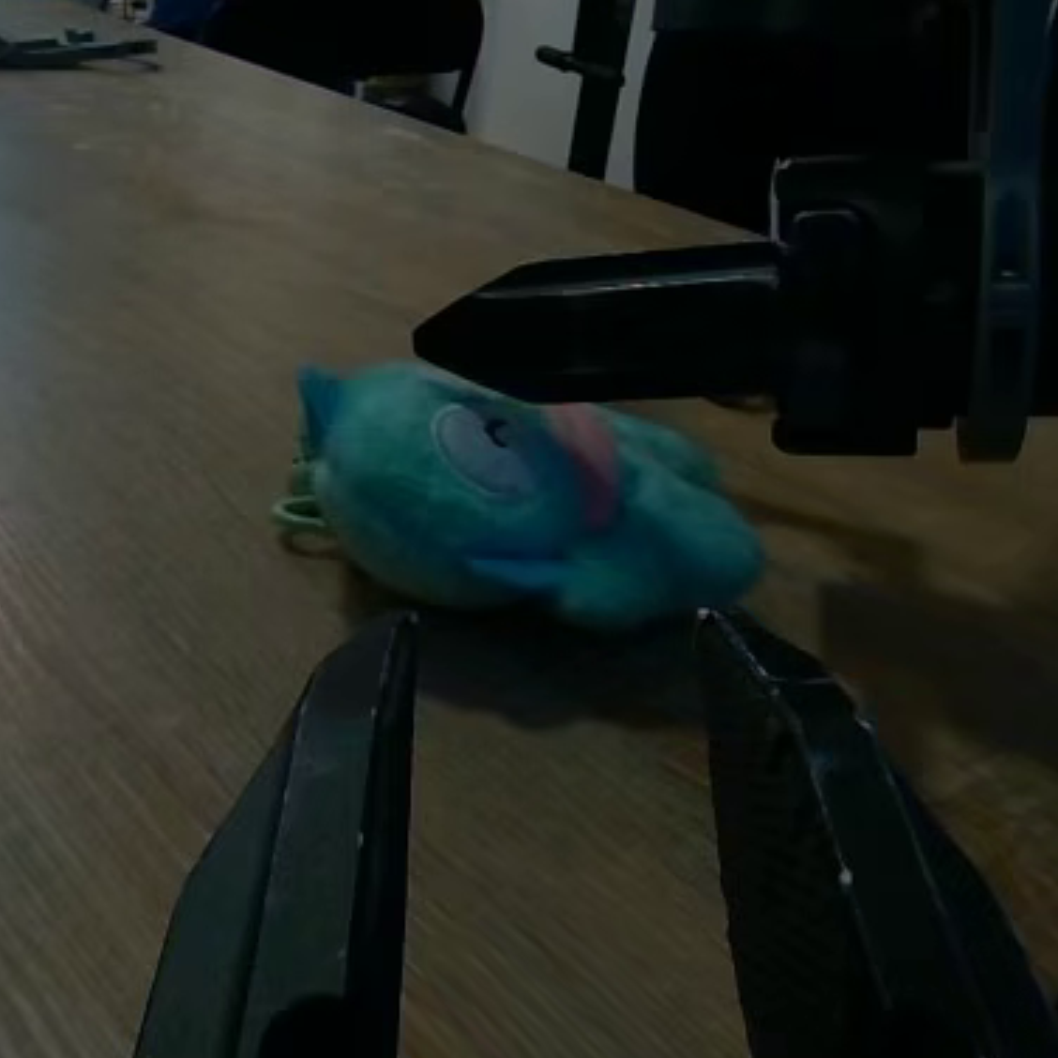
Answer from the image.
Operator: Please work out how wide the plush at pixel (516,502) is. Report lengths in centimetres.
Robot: Something like 4.5 centimetres.
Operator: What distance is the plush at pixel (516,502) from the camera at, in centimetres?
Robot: Around 22.9 centimetres.
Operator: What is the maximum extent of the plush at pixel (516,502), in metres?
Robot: Somewhere around 0.104 metres.
